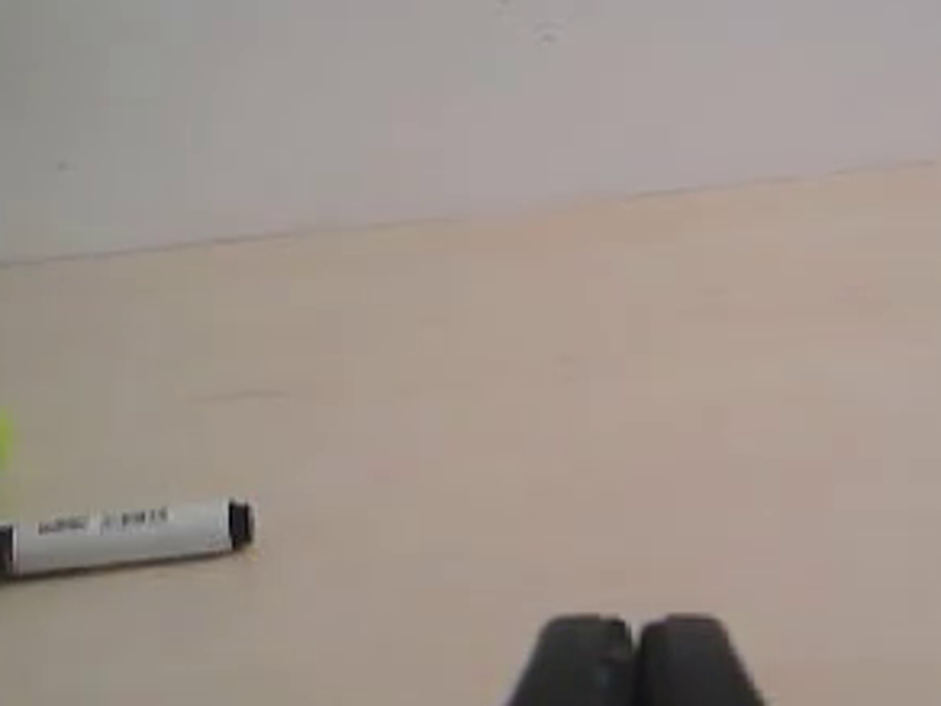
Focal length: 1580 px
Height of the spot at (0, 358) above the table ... 0.0 inches
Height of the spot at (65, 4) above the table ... 4.4 inches
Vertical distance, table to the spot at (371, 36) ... 3.4 inches
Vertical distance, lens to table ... 11.3 inches
